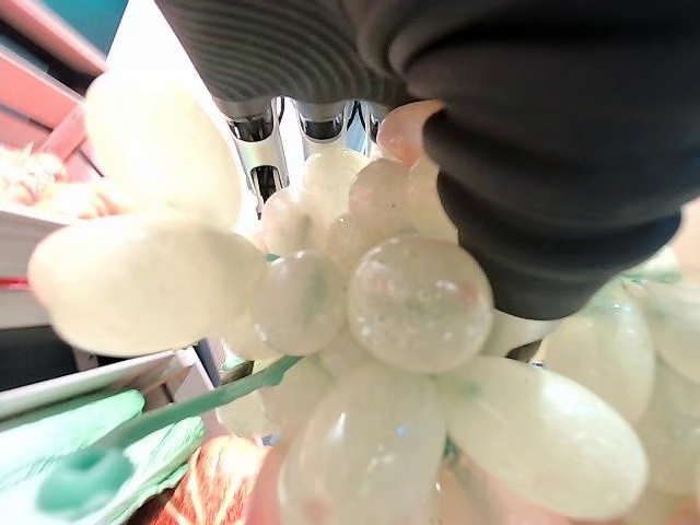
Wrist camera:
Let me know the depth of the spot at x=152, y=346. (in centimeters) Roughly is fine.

about 7 centimeters

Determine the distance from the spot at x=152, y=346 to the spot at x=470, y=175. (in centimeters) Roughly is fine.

about 7 centimeters

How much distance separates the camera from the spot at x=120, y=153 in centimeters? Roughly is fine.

about 7 centimeters

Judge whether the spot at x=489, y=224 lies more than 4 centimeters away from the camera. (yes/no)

yes

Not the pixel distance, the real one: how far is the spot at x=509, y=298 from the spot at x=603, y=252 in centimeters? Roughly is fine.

about 2 centimeters

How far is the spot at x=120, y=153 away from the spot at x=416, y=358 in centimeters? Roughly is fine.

about 8 centimeters

